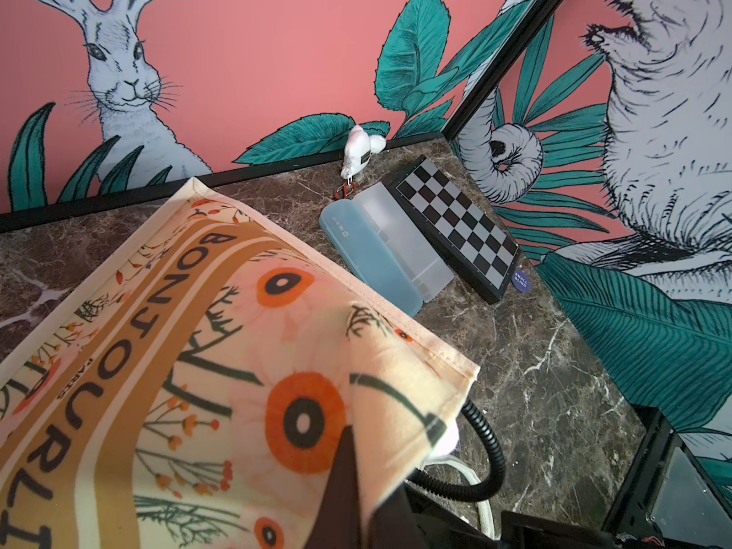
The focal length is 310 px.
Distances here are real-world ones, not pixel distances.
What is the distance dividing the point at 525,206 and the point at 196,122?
26.88 inches

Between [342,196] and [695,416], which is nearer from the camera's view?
[342,196]

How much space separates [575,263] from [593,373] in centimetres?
21.5

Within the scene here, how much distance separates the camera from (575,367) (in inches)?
23.94

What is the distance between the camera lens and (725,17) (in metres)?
0.42

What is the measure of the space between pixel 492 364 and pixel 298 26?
21.62 inches

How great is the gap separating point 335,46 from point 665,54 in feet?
1.68

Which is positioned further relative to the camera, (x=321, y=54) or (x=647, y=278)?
(x=647, y=278)

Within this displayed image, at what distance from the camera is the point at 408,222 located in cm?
55.1

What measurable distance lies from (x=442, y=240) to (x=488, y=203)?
0.23m

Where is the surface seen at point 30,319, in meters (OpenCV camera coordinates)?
(-0.351, 0.044, 0.318)

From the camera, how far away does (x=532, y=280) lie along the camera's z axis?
0.66 m

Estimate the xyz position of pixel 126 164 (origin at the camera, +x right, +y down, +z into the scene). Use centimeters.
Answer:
(-31.5, -13.5, 39.7)

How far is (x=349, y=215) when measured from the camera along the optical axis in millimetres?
513

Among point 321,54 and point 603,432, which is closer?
point 321,54

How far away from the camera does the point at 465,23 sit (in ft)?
1.72

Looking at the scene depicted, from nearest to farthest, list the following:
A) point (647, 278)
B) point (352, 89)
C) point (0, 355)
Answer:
point (0, 355)
point (352, 89)
point (647, 278)

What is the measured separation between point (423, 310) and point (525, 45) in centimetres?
54.5

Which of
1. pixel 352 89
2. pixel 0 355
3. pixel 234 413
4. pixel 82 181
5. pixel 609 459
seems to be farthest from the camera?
pixel 609 459

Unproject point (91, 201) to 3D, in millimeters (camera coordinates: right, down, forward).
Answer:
(-359, -90, 395)

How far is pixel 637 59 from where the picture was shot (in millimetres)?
498

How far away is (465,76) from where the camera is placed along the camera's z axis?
64.7 centimetres

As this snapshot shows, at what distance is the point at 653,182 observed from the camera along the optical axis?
0.54 metres
